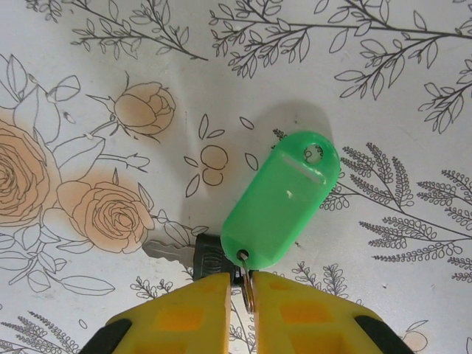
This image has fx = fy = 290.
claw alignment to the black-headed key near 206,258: Left 0.012 m / up 0.005 m.
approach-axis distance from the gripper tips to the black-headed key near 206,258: 0.008 m.
